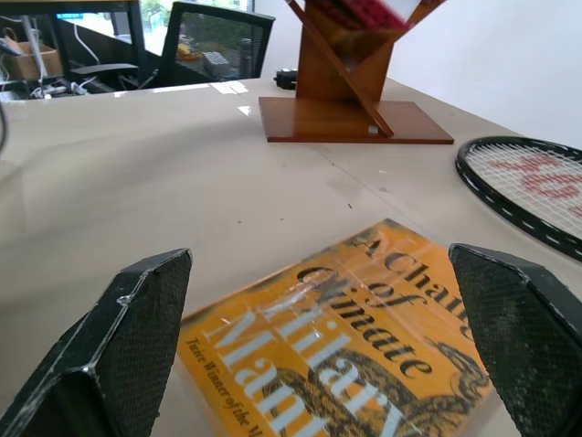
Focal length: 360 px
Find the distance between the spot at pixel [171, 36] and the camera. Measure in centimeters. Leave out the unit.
116.2
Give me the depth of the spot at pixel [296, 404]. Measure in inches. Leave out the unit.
8.1
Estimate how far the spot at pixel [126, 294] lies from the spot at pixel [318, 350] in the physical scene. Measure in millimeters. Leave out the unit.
185
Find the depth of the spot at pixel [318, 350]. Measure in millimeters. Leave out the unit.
234
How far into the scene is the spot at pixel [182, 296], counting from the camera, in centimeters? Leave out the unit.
9.6
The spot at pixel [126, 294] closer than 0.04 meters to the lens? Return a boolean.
false
